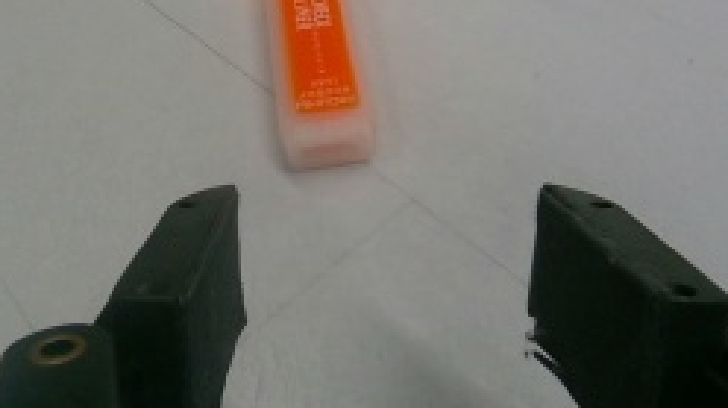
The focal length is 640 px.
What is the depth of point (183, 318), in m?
0.070
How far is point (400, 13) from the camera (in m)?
0.217
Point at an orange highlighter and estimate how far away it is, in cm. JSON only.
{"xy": [324, 115], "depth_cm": 17.0}
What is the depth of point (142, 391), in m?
0.071
